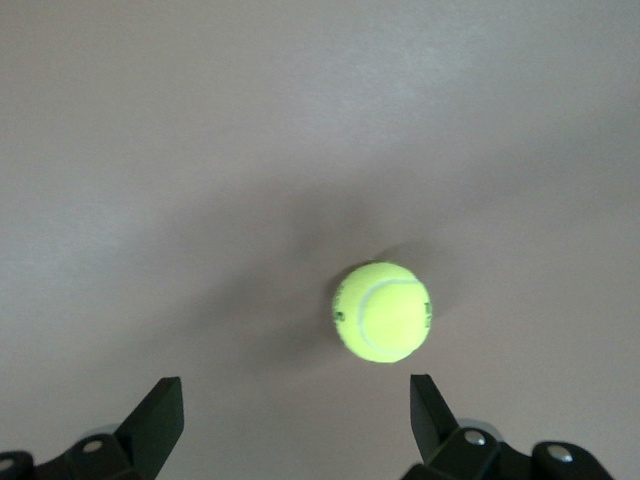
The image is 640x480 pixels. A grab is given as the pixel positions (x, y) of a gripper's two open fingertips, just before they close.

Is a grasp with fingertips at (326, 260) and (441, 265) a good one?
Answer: No

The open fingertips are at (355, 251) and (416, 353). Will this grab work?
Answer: Yes

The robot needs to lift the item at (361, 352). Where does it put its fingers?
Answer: [[321, 322], [442, 291]]

